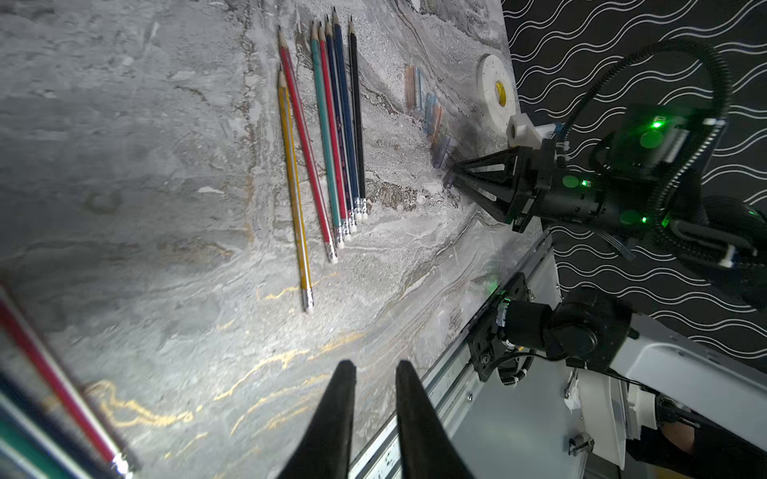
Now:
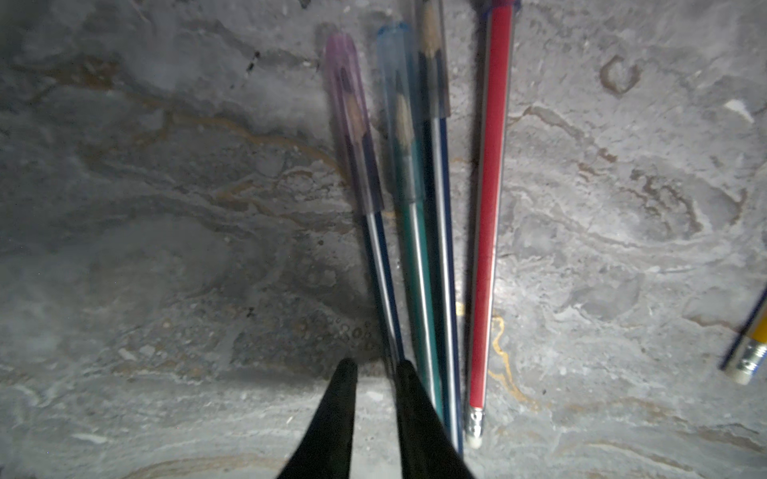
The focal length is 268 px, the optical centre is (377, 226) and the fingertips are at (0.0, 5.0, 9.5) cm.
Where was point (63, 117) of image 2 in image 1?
out of view
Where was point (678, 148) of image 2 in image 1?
[182, 221]
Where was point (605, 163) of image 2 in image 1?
[131, 250]
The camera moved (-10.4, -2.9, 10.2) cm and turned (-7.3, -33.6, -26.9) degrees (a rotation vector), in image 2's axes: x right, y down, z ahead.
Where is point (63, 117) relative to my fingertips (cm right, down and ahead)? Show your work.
Match in image 1: out of view, so can't triangulate
Depth ≈ 7.8 cm
Right of the camera ≈ -9.2 cm
Down from the camera ≈ -3.0 cm
Offset = (right, down, depth) - fingertips = (-9.2, -3.0, 7.8) - (0.0, 5.0, 9.5) = (-9.2, -8.0, -1.7) cm
Is that point where the fingertips would close? no
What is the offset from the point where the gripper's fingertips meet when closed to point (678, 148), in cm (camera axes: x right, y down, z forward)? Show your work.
Match in image 1: (182, 221)
Lens distortion: small
Corrected for the turn = (182, 221) rotated by (7.3, 33.6, 26.9) degrees = (385, 150)
Parallax in x = 385 - 678 = -293 px
Pixels from centre = 385 - 377 = 8 px
Depth = (focal length * move right - pixels from centre * move ahead) / parallax = (268 * (-10.4) - 8 * 10.2) / (-293) = (-2787.2 - 81.6) / (-293) = -2868.8 / (-293) = 9.8 cm
Right of the camera ≈ 11.0 cm
Down from the camera ≈ -2.7 cm
Offset = (right, down, depth) - fingertips = (11.0, -2.7, 9.8) - (0.0, 5.0, 9.5) = (11.0, -7.7, 0.3) cm
Is that point where the fingertips would close? no
